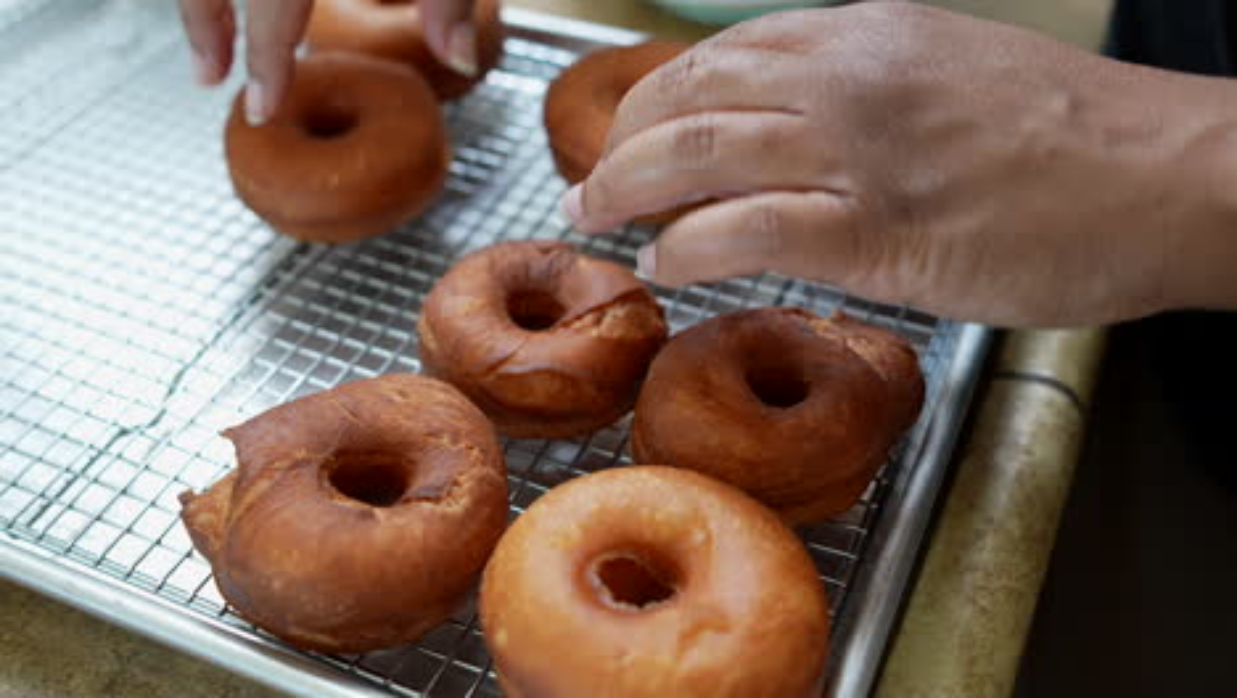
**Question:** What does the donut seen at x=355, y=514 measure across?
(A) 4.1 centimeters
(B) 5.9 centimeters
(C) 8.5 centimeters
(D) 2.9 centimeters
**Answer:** C

